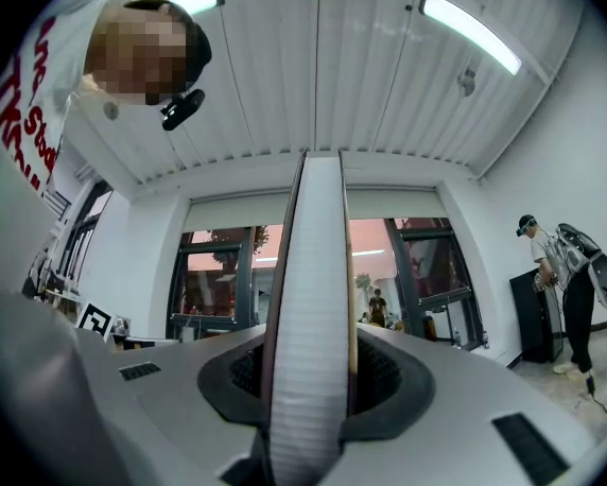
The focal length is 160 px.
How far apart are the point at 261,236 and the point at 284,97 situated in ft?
5.01

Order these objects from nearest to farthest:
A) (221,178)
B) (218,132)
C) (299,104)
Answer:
(299,104) < (218,132) < (221,178)

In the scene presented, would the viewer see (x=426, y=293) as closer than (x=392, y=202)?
Yes

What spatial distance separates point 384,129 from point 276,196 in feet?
5.15

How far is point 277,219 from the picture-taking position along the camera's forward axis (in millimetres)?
1850

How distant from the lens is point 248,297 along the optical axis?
156.9 cm

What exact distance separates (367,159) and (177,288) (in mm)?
2841

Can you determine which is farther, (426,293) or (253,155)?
(253,155)

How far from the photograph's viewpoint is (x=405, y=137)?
1.61 metres

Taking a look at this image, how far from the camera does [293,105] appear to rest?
1361mm

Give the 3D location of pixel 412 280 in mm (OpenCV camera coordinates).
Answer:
(1163, 407, 1492)

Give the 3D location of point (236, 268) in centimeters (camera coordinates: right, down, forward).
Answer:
(-75.2, 28.7, 173.1)

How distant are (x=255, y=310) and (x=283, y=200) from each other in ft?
4.32

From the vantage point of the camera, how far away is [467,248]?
145.5 cm

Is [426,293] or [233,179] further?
[233,179]

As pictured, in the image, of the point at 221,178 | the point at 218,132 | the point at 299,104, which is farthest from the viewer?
the point at 221,178

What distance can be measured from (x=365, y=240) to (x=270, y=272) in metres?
1.18

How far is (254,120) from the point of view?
1.48 m

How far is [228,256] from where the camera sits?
1.81 m

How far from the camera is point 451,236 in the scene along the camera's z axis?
168.1 centimetres

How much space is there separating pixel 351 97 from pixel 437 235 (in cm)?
192.5

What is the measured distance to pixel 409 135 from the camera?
156.7 cm

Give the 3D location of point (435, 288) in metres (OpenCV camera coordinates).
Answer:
(1.527, 0.527, 1.494)
